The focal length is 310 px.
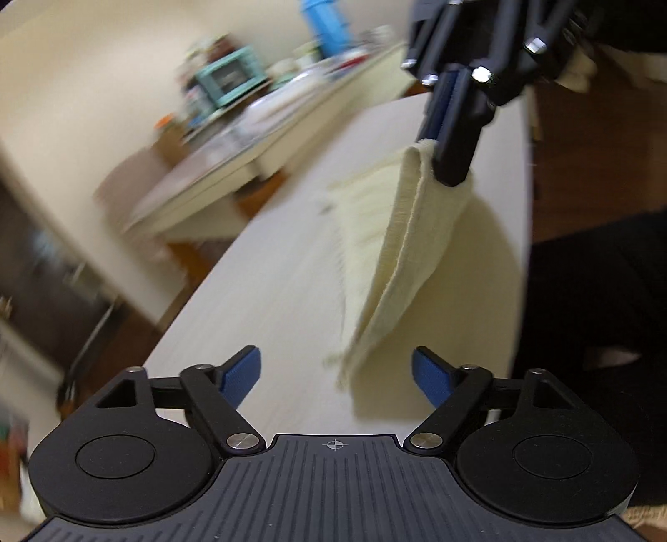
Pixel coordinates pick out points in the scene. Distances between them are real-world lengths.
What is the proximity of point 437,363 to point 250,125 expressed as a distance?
685mm

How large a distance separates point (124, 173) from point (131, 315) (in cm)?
139.1

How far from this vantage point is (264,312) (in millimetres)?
295

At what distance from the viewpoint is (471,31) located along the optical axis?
10.6 centimetres

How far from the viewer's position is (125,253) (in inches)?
60.27

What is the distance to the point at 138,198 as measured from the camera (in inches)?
56.74

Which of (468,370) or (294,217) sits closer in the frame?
(468,370)

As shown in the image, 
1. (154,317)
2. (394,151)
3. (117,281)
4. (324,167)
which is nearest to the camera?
(394,151)

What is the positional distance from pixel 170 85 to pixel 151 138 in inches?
15.95

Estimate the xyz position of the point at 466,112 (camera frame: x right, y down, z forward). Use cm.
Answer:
(5.1, -6.2, 9.9)

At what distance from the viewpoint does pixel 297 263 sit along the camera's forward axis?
32.6cm

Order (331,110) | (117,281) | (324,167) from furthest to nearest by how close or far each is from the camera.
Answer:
(117,281) > (331,110) > (324,167)

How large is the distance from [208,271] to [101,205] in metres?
0.976

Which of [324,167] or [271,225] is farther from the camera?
[324,167]

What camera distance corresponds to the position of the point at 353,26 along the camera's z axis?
110.6 centimetres

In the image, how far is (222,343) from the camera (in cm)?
29.3

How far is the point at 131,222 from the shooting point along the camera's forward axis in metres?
0.654

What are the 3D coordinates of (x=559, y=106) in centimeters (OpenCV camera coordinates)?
(156.4, -117.4, 149.4)

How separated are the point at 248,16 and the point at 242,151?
173.4cm

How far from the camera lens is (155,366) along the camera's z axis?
0.326m

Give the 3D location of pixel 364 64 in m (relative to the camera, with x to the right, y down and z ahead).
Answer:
(0.081, -0.551, 0.675)

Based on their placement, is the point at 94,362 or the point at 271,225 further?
the point at 94,362

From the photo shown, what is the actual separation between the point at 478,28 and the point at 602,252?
13.41 inches
